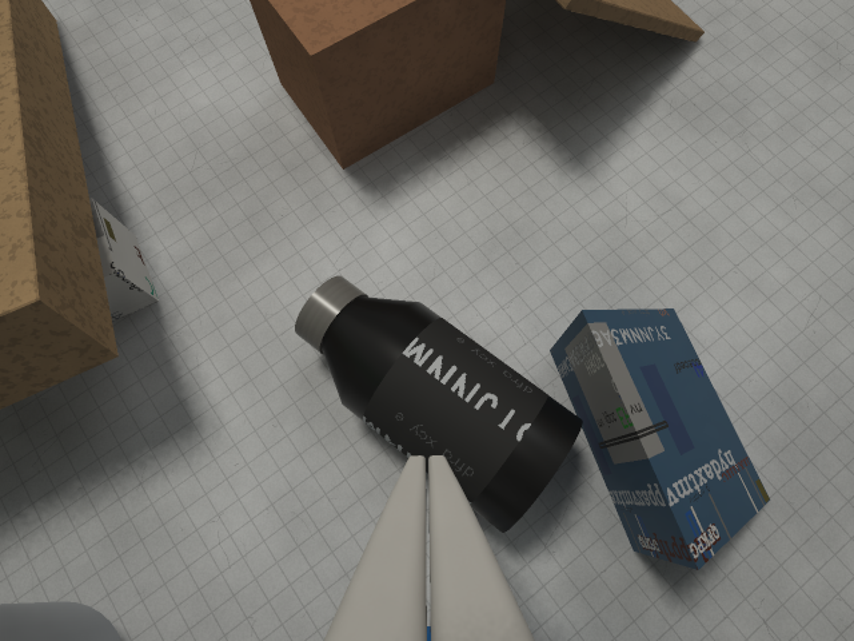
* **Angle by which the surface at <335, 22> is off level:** 0°
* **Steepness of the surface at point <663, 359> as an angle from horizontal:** 42°
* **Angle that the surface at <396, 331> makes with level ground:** 13°
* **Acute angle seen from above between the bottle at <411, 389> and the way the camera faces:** 50°
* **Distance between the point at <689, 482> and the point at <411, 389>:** 9.9 centimeters
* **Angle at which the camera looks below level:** 72°
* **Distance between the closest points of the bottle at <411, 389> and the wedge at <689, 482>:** 0.7 centimeters
